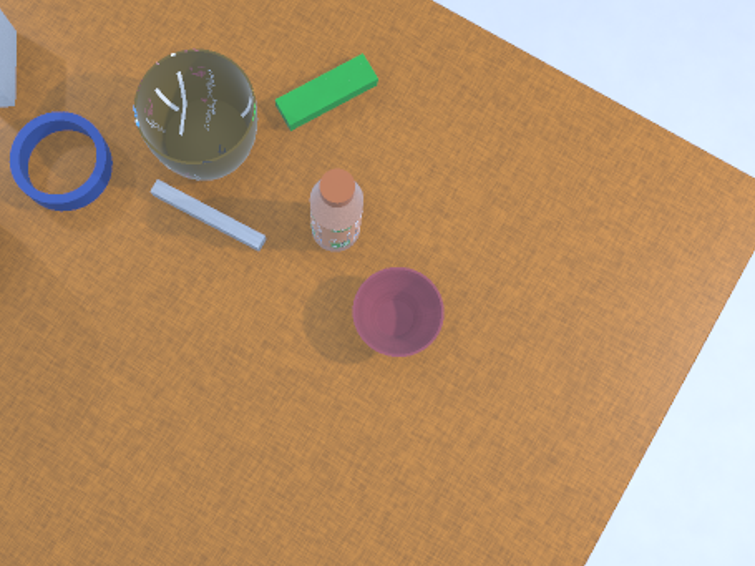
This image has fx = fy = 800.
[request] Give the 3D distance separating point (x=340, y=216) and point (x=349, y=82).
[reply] 18.6 cm
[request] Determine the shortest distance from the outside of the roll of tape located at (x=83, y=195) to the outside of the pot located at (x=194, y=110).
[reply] 4.7 cm
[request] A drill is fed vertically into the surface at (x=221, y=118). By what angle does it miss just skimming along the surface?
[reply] 90 deg
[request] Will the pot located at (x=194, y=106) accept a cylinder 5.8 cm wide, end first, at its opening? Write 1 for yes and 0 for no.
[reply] 1
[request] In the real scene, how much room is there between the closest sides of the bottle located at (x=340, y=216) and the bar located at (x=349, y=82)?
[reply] 8.7 cm
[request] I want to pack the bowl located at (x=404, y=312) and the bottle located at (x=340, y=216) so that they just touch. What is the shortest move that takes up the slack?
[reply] 4.1 cm
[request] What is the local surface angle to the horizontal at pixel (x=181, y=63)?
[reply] 87 deg
